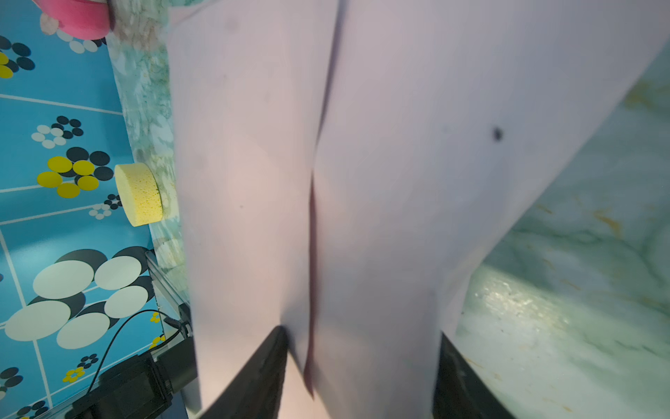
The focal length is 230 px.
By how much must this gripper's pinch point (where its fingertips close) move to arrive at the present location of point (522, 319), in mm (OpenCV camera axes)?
(81, 0, 15)

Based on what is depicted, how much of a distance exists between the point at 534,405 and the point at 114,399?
1.504 feet

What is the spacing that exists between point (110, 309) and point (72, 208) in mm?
229

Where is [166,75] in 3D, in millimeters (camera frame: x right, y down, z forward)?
(-212, -141, 273)

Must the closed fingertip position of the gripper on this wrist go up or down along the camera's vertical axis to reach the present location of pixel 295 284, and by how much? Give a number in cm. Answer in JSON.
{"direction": "up", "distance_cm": 2.4}

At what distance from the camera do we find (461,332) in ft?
0.419

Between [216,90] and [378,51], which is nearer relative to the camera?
[378,51]

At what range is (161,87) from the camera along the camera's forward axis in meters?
0.291

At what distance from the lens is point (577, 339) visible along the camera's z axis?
100 mm

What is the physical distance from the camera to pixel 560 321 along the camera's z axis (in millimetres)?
102

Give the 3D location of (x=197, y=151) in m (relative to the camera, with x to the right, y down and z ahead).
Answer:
(-0.059, -0.019, 0.091)

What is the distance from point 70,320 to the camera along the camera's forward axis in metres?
0.488

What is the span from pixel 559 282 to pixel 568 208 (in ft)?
0.100

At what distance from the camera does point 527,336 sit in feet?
0.363

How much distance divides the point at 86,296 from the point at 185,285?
0.923 feet

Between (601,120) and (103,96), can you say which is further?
(103,96)

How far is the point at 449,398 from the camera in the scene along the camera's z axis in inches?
2.66

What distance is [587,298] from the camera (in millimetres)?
95

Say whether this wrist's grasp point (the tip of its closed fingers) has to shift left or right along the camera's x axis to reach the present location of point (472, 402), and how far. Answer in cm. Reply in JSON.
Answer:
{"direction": "right", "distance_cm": 3.1}

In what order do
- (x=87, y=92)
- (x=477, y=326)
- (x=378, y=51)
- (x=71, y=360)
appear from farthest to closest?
(x=71, y=360) > (x=87, y=92) > (x=477, y=326) > (x=378, y=51)

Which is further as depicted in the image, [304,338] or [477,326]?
[477,326]

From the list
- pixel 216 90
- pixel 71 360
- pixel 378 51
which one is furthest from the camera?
pixel 71 360

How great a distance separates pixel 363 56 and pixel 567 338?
5.32 inches

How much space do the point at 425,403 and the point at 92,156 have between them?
66.4 cm

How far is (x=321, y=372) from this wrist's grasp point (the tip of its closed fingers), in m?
0.016

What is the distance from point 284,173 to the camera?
0.237ft

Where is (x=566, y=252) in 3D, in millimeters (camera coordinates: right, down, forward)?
(89, 18, 95)
